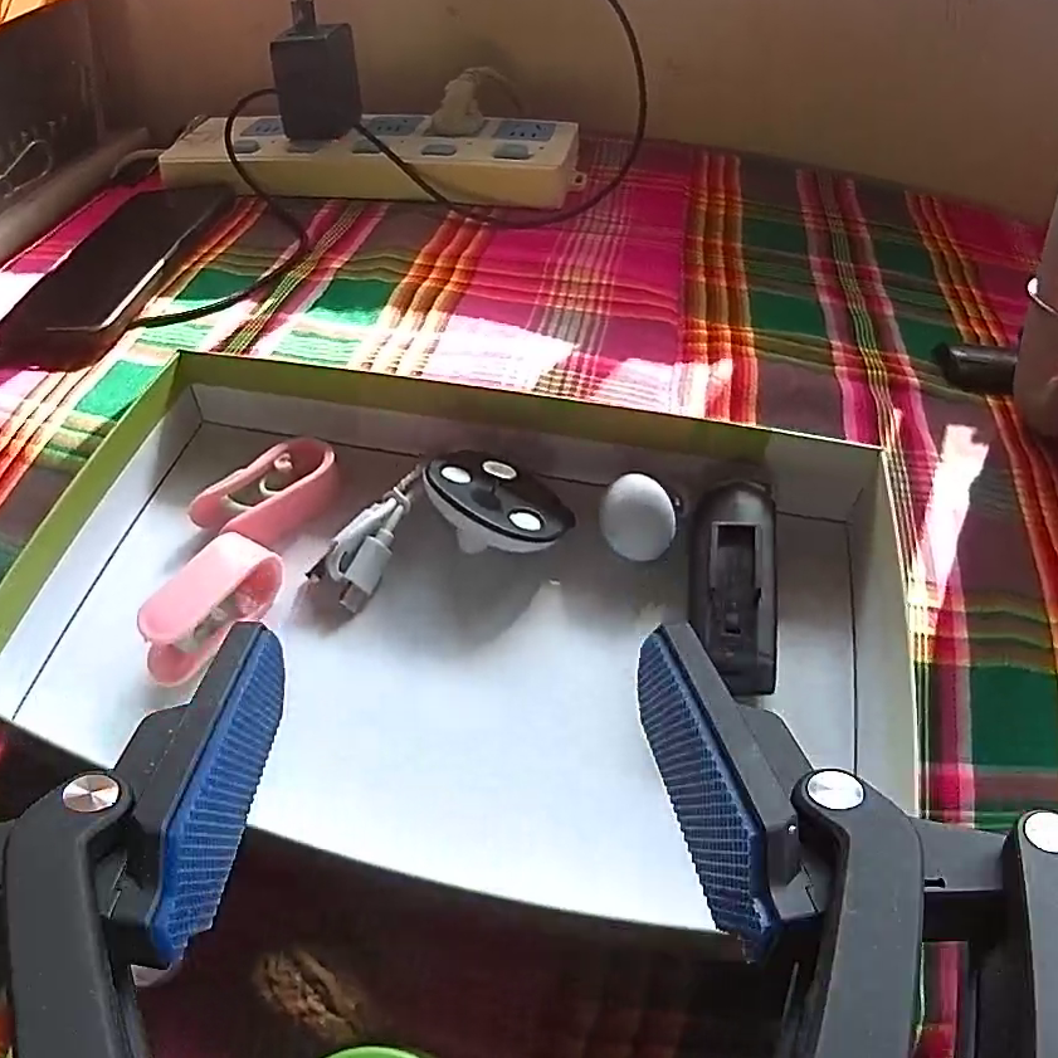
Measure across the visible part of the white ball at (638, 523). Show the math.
Real span ≈ 2.6 cm
Opposite edges: (638, 473), (638, 561)
Span in the image = 561 − 473 = 88 px
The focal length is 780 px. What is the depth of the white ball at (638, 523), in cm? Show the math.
Depth = focal length × real span ÷ span in the image = 780 × 2.6 ÷ 88 = 23.0 cm
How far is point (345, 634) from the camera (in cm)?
21.8
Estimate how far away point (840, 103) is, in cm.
41.5
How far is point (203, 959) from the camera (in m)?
0.150
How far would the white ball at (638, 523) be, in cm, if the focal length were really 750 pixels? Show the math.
Depth = focal length × real span ÷ span in the image = 750 × 2.6 ÷ 88 = 22.2 cm
